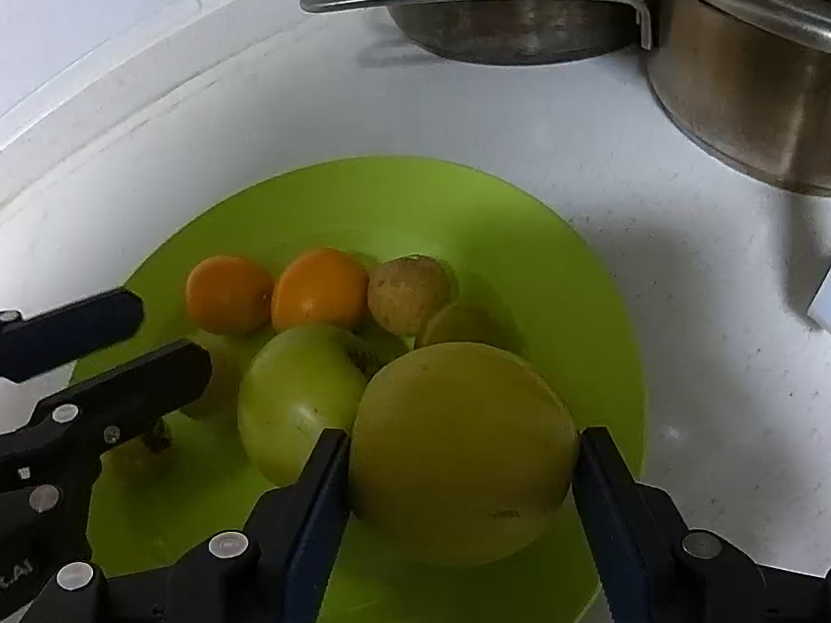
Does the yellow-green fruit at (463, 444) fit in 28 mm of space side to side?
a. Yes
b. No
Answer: b
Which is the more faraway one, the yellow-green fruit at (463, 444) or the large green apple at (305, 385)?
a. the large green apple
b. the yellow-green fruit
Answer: a
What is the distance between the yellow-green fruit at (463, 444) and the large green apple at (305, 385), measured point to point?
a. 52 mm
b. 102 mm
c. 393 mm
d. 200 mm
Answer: a
